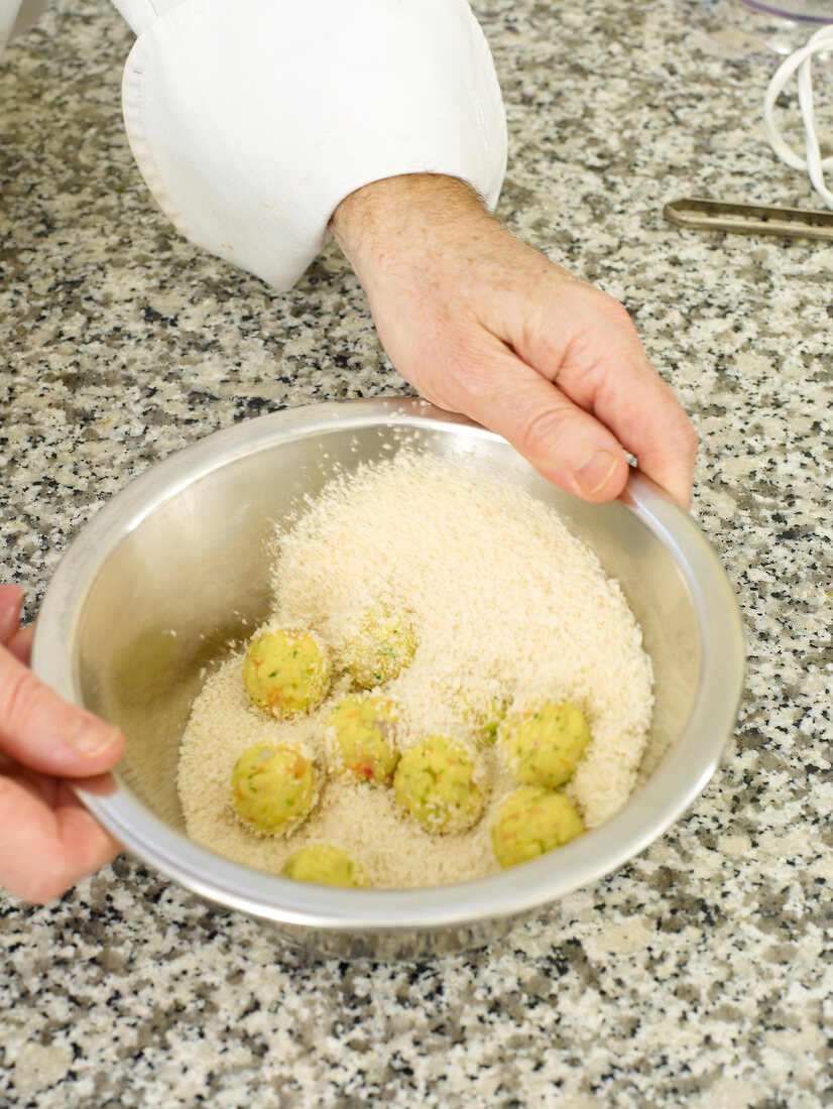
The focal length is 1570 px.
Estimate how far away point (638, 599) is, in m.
0.64
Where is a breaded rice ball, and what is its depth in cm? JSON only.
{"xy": [532, 824], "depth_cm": 57.8}
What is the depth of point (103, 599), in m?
0.61
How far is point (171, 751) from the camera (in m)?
0.65
